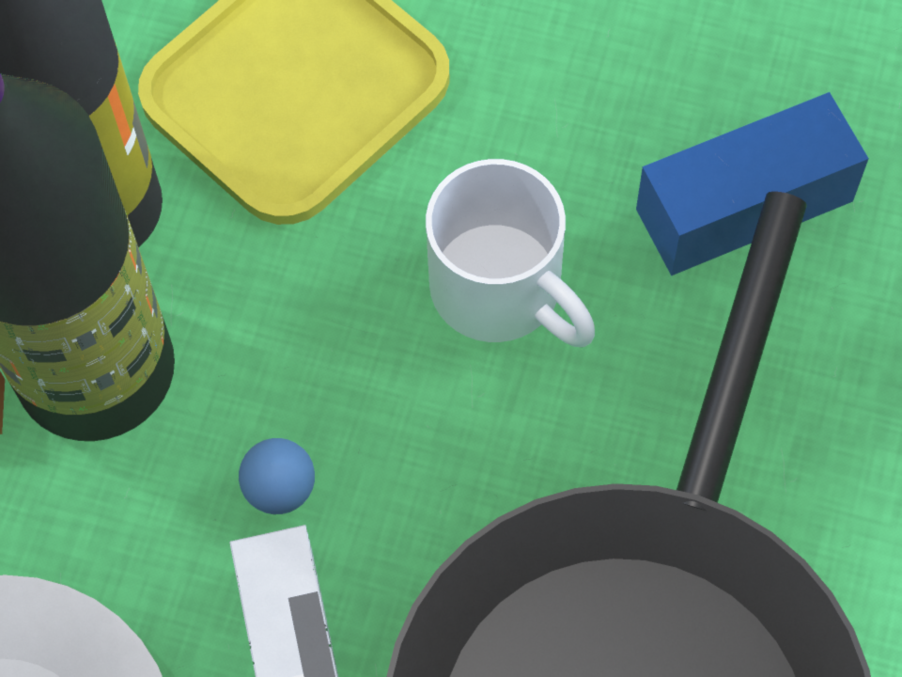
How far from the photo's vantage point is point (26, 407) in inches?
42.33

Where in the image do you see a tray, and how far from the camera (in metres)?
(293, 96), 1.166 metres

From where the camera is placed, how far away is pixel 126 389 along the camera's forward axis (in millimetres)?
1046

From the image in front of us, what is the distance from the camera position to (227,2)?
3.880ft

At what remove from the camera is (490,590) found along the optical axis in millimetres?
1037

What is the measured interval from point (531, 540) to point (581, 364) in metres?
0.115

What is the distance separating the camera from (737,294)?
1053mm

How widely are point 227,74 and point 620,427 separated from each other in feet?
1.016

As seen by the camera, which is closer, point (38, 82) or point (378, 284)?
point (38, 82)

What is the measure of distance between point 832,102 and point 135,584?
0.455 m

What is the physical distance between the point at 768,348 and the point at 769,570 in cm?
13.8

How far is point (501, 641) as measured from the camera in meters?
1.037

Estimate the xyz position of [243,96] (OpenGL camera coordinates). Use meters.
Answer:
(-0.119, 0.139, -1.167)

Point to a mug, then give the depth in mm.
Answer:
(501, 242), 1126 mm

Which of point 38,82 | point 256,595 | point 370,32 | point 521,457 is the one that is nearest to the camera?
point 38,82

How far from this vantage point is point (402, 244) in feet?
3.712

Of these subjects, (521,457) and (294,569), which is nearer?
(294,569)

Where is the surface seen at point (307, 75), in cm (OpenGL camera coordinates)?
(-8.3, 15.2, -117.2)

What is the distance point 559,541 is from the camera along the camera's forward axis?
1.040m
